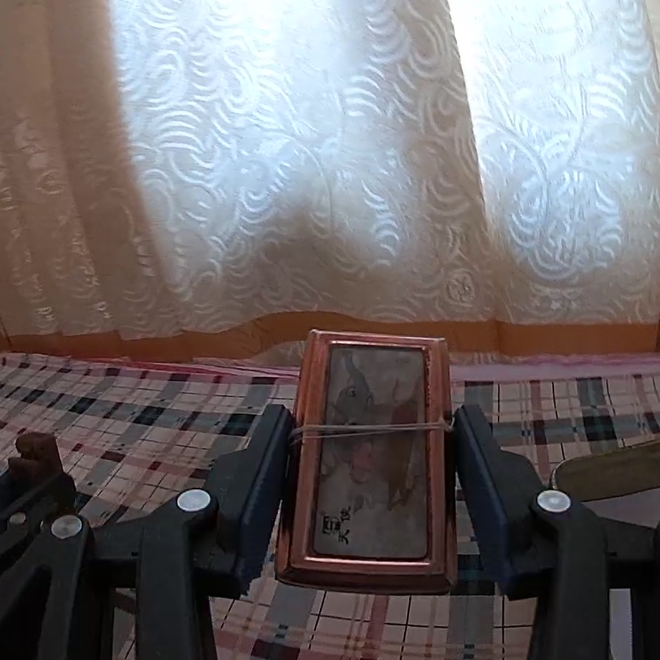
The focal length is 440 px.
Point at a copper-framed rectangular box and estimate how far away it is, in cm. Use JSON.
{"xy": [338, 359], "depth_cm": 12.4}
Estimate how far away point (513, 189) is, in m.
0.296
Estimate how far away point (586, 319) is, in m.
0.324
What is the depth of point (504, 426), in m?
0.277
